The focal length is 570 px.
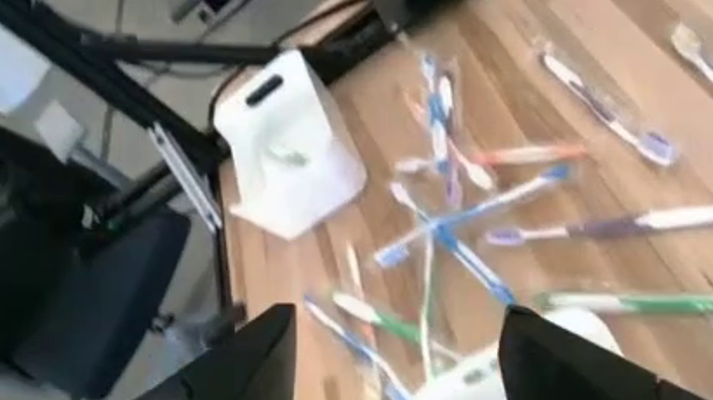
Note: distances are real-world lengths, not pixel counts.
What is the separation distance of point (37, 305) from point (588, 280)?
145.2 centimetres

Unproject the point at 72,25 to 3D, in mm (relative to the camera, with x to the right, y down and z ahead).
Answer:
(-314, -193, 624)

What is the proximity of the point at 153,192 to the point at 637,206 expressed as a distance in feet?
2.131

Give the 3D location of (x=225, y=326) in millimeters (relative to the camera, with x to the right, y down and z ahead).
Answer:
(-145, 140, 614)

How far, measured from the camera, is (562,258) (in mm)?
446

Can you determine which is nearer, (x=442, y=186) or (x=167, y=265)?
(x=442, y=186)

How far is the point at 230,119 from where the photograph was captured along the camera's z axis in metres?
0.704

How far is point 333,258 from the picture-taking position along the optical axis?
1.914 feet

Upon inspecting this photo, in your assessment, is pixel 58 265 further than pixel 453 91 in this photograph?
Yes

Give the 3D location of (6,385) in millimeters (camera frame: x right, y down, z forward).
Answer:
(-919, 484, 1421)

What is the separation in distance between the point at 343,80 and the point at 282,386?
664mm

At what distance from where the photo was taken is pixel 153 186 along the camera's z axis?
83.7cm

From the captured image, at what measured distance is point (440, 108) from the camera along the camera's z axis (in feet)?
1.969

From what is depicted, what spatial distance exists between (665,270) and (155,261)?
46.68 inches

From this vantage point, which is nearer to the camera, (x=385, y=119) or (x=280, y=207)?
(x=280, y=207)

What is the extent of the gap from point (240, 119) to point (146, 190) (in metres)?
0.237

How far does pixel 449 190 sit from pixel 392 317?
13.4 cm

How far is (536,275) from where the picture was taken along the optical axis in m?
0.450

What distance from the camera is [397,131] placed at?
62.6cm

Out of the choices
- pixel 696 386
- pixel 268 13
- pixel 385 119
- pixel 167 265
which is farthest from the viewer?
pixel 268 13

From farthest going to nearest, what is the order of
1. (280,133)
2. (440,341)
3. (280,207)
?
1. (280,133)
2. (280,207)
3. (440,341)

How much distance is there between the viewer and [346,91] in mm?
714

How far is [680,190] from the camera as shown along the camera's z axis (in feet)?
1.385
